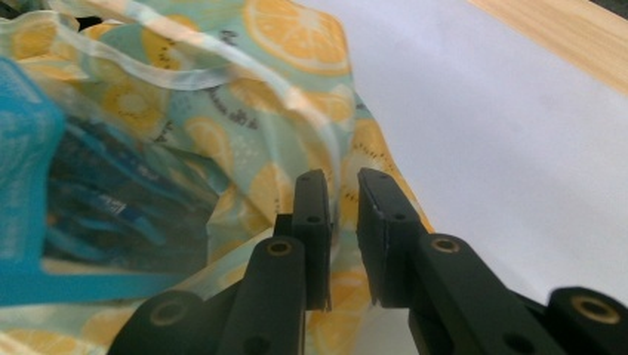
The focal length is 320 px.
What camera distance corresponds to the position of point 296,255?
68 millimetres

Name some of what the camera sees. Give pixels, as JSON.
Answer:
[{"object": "pouch", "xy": [91, 194]}]

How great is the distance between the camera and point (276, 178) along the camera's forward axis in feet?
0.420

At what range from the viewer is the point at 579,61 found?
235 millimetres

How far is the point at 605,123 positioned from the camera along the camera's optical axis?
0.209 meters

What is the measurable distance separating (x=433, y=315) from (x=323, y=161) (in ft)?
0.227

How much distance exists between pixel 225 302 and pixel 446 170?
19.6 centimetres

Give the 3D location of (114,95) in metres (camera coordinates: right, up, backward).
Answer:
(-0.102, 0.042, -0.164)

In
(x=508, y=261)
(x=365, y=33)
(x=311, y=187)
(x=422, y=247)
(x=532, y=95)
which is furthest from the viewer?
(x=365, y=33)

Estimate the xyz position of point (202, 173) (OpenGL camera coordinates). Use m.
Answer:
(-0.059, 0.002, -0.172)

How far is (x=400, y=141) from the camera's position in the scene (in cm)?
23.6

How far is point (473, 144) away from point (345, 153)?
14.0cm

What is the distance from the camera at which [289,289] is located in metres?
0.059

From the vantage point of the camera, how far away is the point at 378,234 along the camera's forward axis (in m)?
0.080

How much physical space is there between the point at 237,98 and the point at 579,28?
273 millimetres

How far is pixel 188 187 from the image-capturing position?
0.172 metres

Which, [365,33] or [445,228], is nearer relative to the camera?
[445,228]
